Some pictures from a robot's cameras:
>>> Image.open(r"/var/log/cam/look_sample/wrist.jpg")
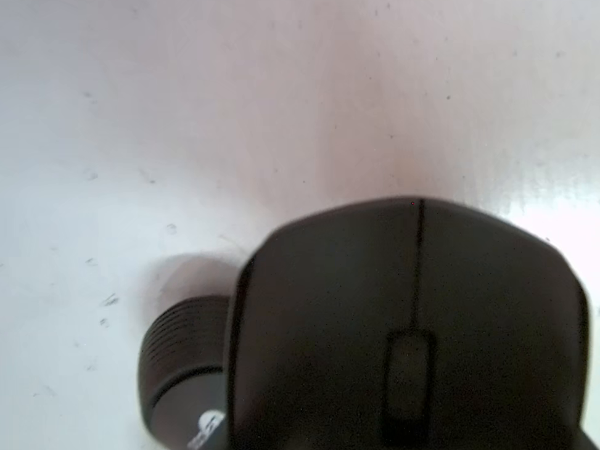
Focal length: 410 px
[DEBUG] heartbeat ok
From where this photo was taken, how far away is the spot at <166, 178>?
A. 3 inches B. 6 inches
B
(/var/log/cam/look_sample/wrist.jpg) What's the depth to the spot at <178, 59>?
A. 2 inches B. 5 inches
B
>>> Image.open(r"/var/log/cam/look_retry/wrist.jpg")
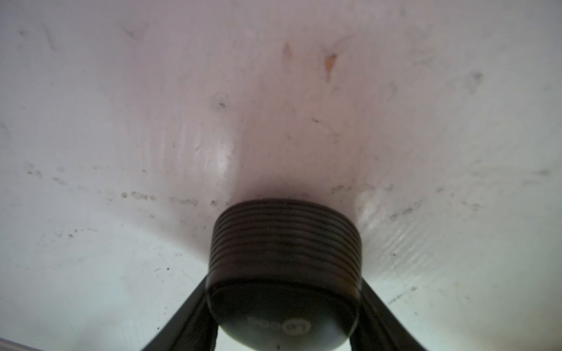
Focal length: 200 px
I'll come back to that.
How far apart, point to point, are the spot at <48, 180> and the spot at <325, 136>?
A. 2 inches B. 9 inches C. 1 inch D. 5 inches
D
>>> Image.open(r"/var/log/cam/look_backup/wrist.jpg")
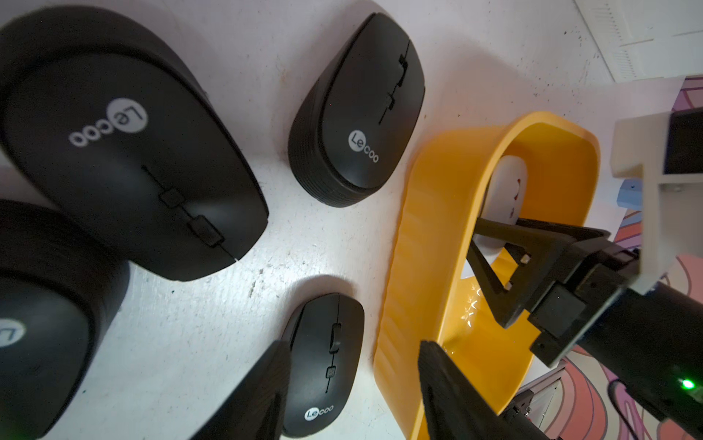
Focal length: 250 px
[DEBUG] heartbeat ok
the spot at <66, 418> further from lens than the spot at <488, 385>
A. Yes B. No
B
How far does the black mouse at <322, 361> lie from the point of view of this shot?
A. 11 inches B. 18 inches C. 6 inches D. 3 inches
C
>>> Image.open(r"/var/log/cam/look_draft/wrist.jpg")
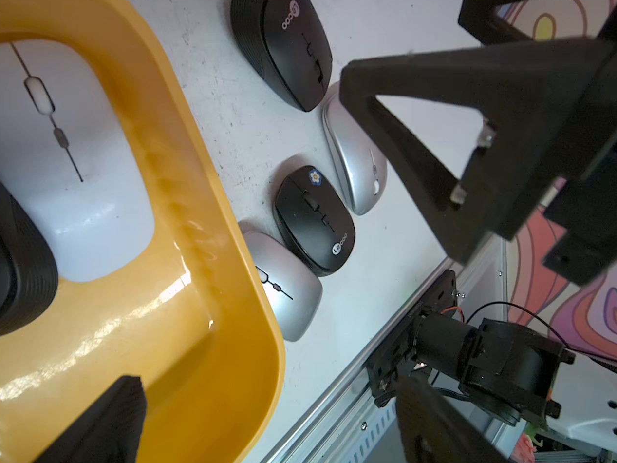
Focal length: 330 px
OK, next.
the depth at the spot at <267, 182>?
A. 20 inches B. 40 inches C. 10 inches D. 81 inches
C
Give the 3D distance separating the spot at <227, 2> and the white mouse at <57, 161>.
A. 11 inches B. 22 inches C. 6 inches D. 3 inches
C
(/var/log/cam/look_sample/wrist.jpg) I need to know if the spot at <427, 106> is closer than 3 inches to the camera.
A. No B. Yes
A
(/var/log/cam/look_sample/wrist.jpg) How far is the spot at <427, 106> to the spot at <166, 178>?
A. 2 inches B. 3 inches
B
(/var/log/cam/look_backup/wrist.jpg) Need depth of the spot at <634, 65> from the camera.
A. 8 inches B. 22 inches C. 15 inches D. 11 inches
D
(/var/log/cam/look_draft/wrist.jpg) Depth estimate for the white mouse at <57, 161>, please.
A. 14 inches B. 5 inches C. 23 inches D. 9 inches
B
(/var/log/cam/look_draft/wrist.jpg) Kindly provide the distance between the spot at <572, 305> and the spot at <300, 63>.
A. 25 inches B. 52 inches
A
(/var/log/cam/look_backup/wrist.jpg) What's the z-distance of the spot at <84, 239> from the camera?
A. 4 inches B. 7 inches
A
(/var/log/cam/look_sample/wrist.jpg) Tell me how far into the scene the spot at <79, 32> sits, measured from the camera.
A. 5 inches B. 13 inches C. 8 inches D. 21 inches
A
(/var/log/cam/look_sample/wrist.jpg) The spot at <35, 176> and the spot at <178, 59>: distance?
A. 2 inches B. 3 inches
B
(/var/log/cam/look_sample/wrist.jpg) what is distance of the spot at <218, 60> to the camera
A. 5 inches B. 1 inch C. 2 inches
A
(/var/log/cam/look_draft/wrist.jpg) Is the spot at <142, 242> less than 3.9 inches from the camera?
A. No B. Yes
A
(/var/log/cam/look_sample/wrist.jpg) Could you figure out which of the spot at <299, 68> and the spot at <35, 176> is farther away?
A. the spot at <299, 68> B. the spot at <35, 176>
B
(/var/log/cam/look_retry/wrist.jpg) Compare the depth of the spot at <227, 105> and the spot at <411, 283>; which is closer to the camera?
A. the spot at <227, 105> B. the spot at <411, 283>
A
